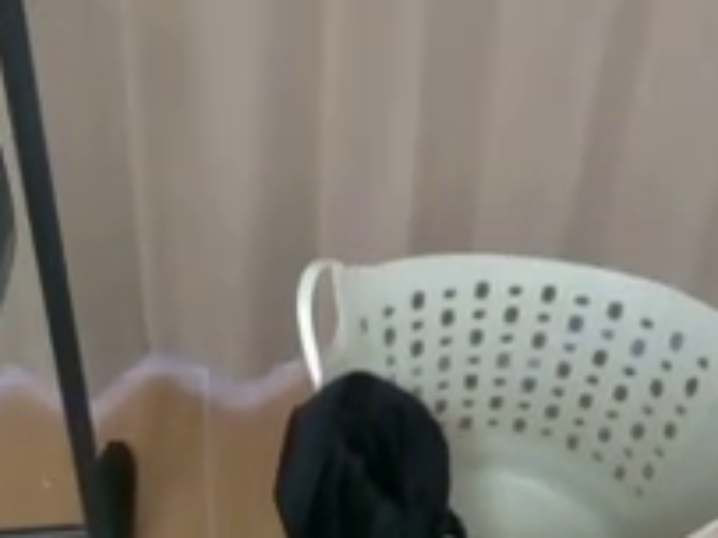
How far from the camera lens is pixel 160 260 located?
137.2cm

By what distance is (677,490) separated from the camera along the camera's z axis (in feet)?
4.007

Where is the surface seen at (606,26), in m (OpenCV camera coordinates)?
(0.256, -0.250, 1.180)

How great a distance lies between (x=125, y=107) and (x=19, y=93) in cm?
43.3

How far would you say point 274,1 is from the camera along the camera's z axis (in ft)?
3.620

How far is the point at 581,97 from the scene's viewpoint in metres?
1.238

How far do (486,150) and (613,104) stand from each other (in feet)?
0.485

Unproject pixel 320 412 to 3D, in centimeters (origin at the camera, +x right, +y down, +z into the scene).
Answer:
(-3.3, 12.2, 97.6)

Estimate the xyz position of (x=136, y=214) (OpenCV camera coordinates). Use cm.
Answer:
(-25.7, -6.3, 132.0)

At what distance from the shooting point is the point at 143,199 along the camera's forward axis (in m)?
1.304

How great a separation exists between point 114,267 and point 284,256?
0.202 meters

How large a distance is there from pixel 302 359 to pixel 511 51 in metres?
0.502

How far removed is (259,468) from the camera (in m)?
1.391

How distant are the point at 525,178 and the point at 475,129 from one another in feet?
0.314

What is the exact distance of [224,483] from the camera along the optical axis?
137.5cm

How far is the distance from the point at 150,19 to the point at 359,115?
0.790 feet

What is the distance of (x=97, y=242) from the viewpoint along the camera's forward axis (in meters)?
1.314

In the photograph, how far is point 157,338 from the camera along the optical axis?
146.6cm

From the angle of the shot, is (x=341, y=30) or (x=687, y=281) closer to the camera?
(x=341, y=30)

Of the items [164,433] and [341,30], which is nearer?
[341,30]
